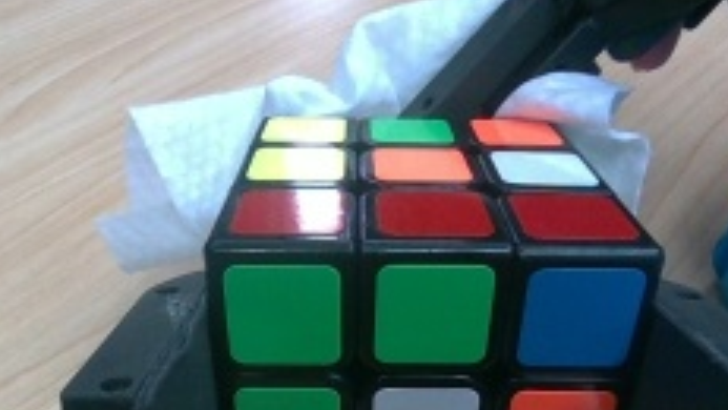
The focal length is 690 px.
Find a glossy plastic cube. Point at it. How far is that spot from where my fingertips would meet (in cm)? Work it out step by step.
Where the fingertips would meet: at (414, 345), depth: about 11.4 cm
Glossy plastic cube: at (433, 335), depth: about 8.5 cm
Forward = object depth - fingertip depth = 8.5 - 11.4 = -2.9 cm
Right of the fingertips: about 0.0 cm
Down from the fingertips: about -0.3 cm
Straight-line distance = sqrt(forward^2 + right^2 + down^2) = sqrt((-2.9)^2 + 0.0^2 + (-0.3)^2) = 2.9 cm
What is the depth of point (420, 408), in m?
0.09
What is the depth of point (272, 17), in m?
0.33
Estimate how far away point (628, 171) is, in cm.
12.9
